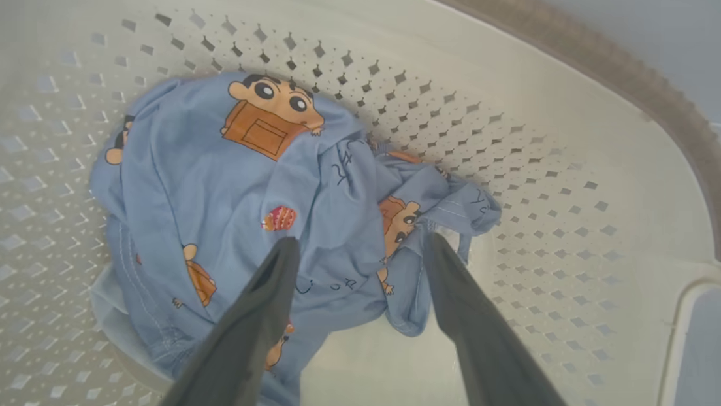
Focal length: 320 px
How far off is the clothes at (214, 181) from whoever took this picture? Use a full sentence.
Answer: Along the camera's viewing axis, the clothes at (214, 181) are 0.163 meters out.
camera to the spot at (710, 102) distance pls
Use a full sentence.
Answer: The distance from the camera to the spot at (710, 102) comes out to 0.111 meters.
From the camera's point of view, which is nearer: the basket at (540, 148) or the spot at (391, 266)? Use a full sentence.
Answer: Looking at the basket at (540, 148) and the spot at (391, 266), what sits nearer the lens is the basket at (540, 148).
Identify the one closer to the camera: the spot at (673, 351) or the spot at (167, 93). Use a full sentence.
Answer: In the depth comparison of the spot at (673, 351) and the spot at (167, 93), the closer one is the spot at (673, 351).
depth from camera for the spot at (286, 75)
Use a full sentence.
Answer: The range from the camera to the spot at (286, 75) is 0.148 meters.
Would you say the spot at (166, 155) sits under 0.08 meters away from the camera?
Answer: nope
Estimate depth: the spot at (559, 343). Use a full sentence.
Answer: From the look of it, the spot at (559, 343) is 0.169 meters from the camera.
